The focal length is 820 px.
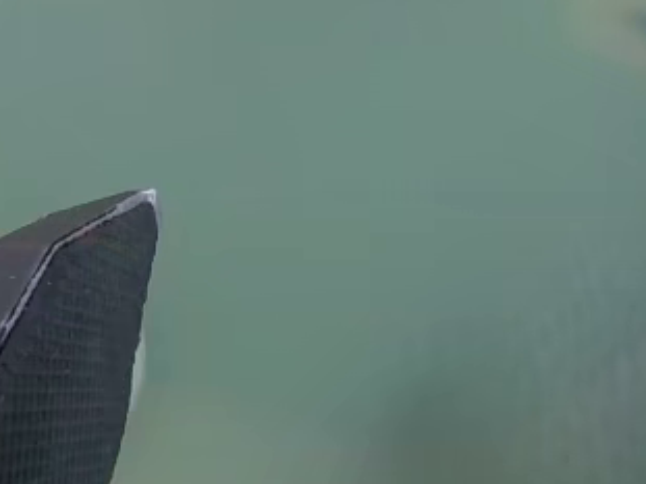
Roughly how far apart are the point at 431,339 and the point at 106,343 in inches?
2.41

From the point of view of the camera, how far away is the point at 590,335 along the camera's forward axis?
0.138 metres

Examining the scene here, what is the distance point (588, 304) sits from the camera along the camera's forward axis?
142 mm

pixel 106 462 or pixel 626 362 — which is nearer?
pixel 106 462

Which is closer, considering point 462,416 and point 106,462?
point 106,462

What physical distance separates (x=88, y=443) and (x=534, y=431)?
70 mm

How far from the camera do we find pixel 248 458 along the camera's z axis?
0.390ft

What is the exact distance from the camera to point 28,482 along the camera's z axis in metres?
0.071

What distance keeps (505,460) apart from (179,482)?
46 millimetres

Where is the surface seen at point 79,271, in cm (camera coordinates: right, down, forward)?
(-2.3, 0.3, 8.2)

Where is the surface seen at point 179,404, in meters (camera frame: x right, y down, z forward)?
(-0.020, 0.023, 0.123)

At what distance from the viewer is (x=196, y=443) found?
0.119 metres

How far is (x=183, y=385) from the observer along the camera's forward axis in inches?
4.90

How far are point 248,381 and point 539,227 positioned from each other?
0.062m

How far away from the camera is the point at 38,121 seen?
15.6 centimetres

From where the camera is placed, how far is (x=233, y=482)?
11.7 cm

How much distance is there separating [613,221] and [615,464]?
0.162 feet

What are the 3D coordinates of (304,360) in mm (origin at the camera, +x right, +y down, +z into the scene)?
(-3, 18, 129)

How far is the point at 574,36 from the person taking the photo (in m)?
0.189

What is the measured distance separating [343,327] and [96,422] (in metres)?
0.056
